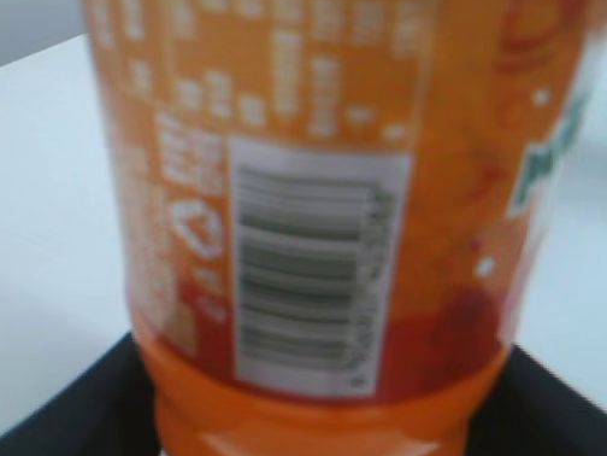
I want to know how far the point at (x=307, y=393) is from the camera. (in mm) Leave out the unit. 73
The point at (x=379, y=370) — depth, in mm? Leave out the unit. 71
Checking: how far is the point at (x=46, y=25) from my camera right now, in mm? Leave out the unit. 509
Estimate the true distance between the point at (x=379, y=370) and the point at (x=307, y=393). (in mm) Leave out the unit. 9
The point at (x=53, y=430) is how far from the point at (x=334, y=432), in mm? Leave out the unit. 37
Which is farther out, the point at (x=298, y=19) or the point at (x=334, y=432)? point at (x=334, y=432)
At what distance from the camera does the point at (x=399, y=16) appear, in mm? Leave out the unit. 47
